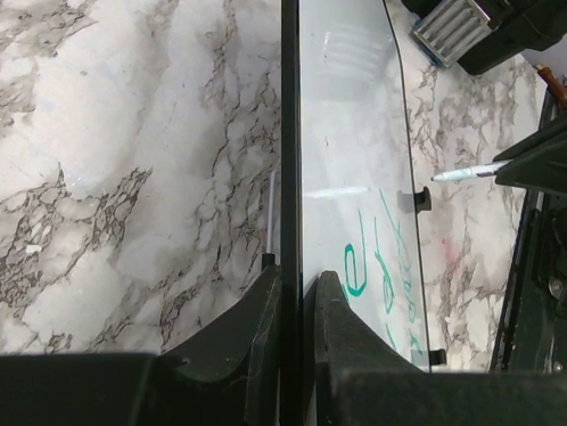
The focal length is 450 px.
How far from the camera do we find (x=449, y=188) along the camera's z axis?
19.47 inches

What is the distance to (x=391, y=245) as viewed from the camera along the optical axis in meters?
0.279

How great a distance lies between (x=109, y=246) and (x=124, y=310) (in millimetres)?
43

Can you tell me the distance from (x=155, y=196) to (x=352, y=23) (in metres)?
0.175

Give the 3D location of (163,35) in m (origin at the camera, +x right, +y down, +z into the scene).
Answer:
(-0.095, -0.141, 0.366)

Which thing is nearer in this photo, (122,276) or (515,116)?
(122,276)

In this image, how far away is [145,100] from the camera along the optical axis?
341 millimetres

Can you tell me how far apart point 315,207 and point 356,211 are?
0.195 ft

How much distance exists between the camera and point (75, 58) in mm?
324

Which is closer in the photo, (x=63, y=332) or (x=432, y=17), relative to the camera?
(x=63, y=332)

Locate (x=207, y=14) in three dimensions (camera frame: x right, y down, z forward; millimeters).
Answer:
(-65, -172, 395)

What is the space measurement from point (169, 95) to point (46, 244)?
0.143 meters

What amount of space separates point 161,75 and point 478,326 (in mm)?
388

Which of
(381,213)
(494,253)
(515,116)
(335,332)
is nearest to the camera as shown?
(335,332)

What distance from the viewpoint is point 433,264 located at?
0.445 meters

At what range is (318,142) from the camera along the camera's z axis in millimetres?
169

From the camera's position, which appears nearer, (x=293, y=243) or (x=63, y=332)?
(x=293, y=243)

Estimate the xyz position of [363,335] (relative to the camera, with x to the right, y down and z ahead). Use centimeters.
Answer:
(1.7, 2.6, 9.3)

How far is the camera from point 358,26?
27.1 cm

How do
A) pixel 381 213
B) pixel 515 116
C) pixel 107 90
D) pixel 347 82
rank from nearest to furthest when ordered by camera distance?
pixel 347 82 → pixel 381 213 → pixel 107 90 → pixel 515 116

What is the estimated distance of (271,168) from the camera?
380mm

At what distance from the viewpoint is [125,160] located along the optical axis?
32.0cm

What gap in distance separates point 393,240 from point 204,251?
0.444 ft
